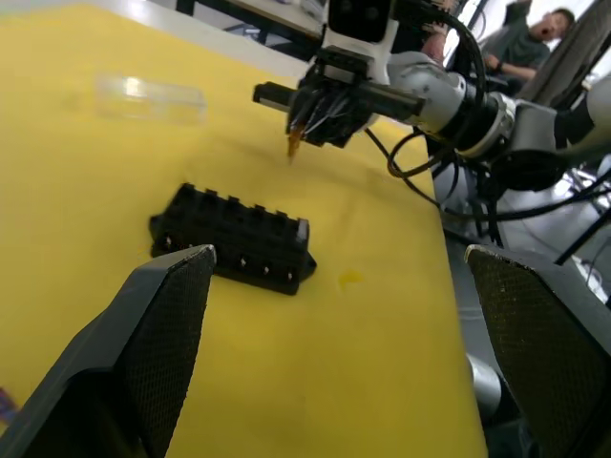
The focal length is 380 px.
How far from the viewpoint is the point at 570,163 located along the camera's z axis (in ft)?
1.157

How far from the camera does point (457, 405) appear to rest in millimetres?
217

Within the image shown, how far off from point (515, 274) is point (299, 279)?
6.61 inches

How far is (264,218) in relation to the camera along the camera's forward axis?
0.244 meters

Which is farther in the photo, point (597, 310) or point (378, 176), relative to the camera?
point (378, 176)

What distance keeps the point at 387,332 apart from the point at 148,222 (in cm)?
17.3

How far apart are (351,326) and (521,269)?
0.168 metres

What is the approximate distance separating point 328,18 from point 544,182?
0.276m

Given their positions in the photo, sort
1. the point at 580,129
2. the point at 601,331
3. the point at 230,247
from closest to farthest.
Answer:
the point at 601,331, the point at 230,247, the point at 580,129

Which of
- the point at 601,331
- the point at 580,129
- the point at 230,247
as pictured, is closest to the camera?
the point at 601,331

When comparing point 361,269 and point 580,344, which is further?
point 361,269

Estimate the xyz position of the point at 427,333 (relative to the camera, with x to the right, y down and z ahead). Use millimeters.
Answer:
(83, 72, 254)

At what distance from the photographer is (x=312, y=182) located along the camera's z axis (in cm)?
35.8

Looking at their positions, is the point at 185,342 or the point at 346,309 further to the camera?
the point at 346,309

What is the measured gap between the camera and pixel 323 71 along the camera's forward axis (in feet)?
0.848

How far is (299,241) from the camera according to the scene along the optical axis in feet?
0.790

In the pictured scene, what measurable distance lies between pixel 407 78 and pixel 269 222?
0.649 ft

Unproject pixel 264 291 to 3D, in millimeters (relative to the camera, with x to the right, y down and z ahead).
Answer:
(-25, 40, 237)

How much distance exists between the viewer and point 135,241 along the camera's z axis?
0.772ft

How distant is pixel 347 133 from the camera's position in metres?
0.285

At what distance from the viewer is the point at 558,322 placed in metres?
0.067

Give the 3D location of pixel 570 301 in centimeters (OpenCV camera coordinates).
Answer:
(4.8, 1.3, 6.7)

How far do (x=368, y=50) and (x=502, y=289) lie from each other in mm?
226
